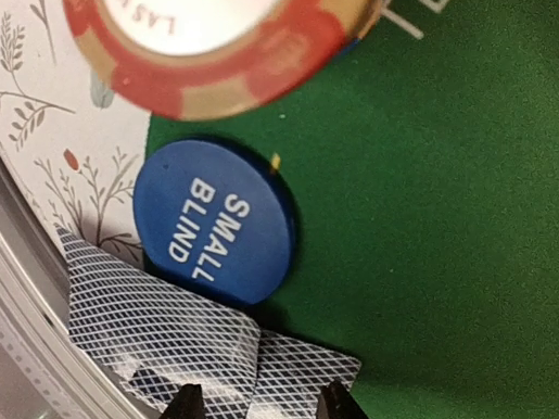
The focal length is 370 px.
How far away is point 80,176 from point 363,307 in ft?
0.324

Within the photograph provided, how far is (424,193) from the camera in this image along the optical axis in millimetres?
75

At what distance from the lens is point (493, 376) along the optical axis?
3.32 inches

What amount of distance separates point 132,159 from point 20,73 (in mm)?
64

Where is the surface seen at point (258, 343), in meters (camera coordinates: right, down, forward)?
(-0.005, 0.037, 0.098)

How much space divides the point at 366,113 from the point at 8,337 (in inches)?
10.57

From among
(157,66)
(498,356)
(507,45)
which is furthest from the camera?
(498,356)

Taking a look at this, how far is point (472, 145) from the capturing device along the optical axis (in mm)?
68

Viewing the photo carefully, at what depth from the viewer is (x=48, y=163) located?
0.386 feet

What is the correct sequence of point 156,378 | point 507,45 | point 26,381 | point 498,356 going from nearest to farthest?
point 507,45, point 498,356, point 156,378, point 26,381

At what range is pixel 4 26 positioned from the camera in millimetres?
102

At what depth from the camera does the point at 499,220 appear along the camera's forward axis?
71mm

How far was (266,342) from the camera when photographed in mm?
101

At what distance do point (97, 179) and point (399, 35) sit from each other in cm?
9.8

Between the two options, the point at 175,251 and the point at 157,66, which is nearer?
the point at 157,66

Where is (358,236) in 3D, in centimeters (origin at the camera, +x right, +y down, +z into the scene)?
(1.8, 0.6, 8.4)

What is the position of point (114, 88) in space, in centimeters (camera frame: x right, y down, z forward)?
(-2.0, -1.5, 4.0)

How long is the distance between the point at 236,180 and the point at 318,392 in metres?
0.064

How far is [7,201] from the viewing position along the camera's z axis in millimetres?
152

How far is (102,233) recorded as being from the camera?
0.120 m

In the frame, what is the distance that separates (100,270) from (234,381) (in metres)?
0.056

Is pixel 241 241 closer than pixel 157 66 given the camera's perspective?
No

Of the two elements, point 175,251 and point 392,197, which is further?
point 175,251
